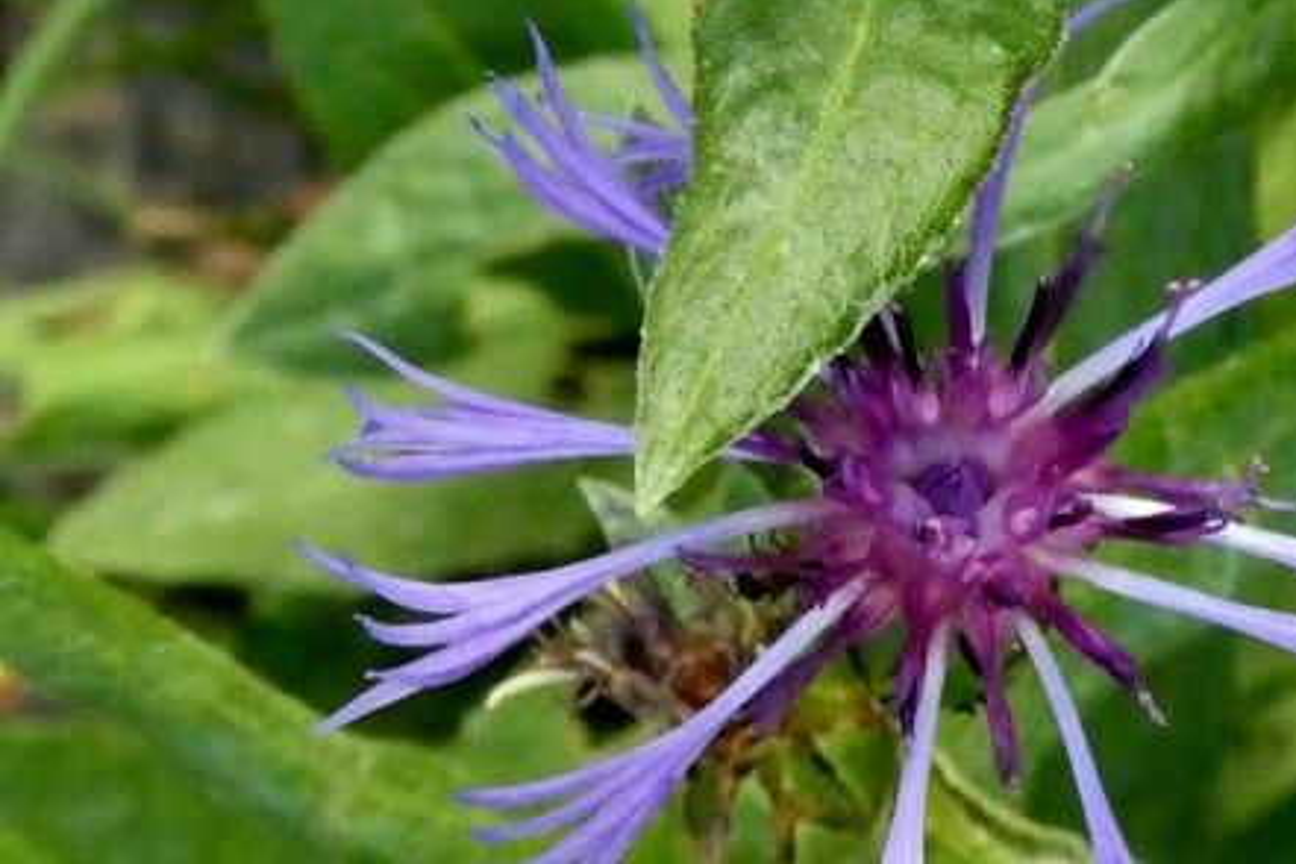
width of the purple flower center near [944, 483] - 14mm.
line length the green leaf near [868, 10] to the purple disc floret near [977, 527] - 26mm.
